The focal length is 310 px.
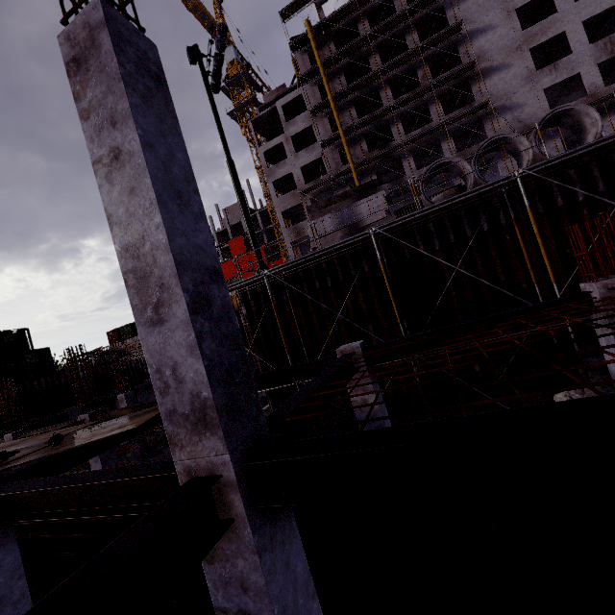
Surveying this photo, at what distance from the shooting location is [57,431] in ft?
29.1

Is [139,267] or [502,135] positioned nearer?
[139,267]

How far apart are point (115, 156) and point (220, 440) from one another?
257 cm

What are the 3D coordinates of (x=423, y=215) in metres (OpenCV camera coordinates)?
(3.74, -2.97, 9.94)

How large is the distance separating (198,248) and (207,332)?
805 mm

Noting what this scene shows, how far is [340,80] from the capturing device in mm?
34438

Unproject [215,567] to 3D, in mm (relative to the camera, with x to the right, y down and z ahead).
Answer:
(-762, 2158, 2553)

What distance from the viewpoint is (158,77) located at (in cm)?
304

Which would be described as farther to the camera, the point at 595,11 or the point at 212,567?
the point at 595,11

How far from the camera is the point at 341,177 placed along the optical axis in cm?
3506

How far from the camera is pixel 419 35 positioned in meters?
33.8

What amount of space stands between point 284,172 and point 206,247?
38.4 meters

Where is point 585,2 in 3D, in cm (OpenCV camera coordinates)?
(2412, -2645, 2666)

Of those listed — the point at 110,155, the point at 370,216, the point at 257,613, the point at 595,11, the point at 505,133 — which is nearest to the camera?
the point at 257,613

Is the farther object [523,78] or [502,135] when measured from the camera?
[523,78]

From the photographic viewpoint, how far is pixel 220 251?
7056cm

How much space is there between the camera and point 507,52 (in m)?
28.9

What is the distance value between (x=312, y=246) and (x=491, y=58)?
99.1ft

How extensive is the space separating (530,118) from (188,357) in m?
38.4

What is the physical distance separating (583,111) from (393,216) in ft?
22.3

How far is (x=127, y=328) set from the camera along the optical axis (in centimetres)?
4588

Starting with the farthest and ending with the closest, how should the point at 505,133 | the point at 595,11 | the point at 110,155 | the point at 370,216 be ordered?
1. the point at 595,11
2. the point at 370,216
3. the point at 505,133
4. the point at 110,155

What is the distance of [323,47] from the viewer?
35.1 metres
